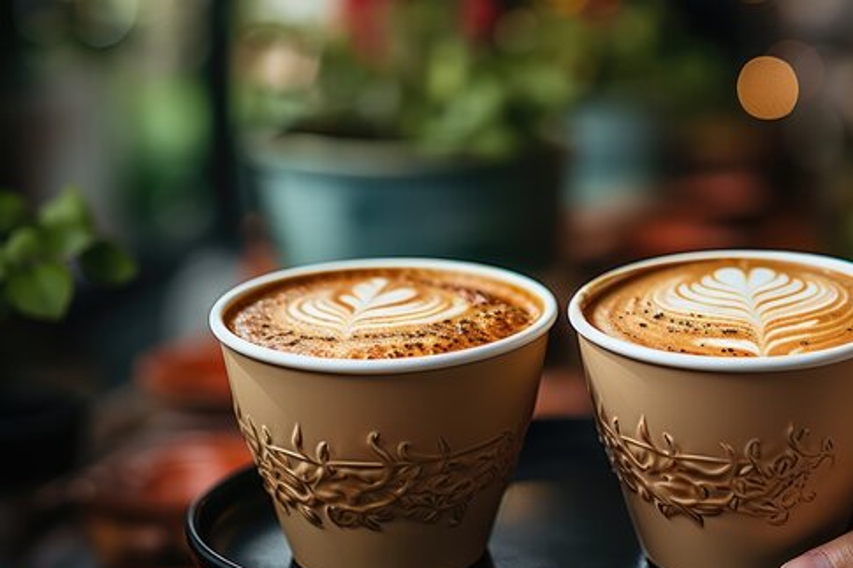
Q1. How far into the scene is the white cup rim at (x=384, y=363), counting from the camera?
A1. It's 513 millimeters away.

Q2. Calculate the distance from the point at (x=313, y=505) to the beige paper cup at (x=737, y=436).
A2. Best guess: 116 millimeters.

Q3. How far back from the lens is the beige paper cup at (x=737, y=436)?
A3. 514 millimeters.

